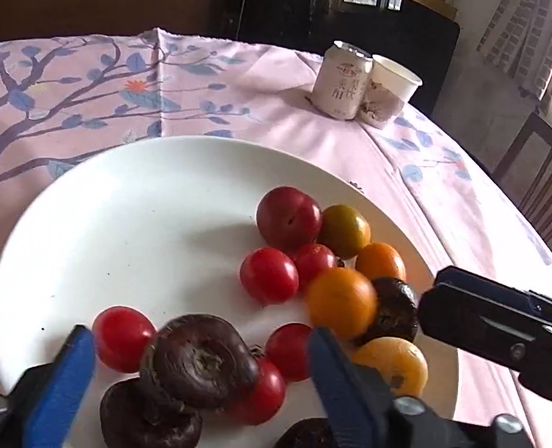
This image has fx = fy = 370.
Tell me how far into the scene the spot at pixel x=464, y=346 sits, measured from the camera. Tell me briefly.
Answer: The camera is 11.1cm from the spot at pixel x=464, y=346.
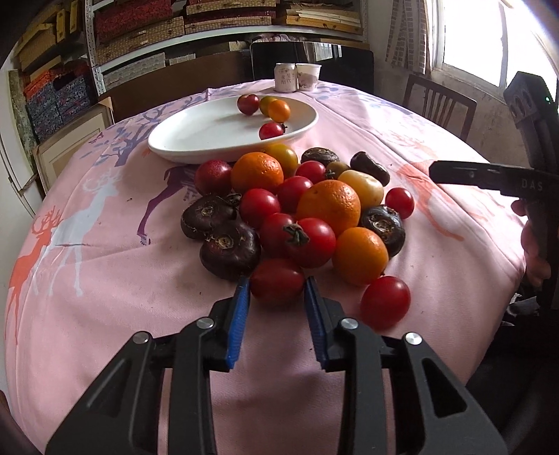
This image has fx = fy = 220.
Tell me how far into the scene the spot at pixel x=302, y=114 sits, measured from the camera. Tell me briefly.
Answer: The camera is 30.7cm from the spot at pixel x=302, y=114.
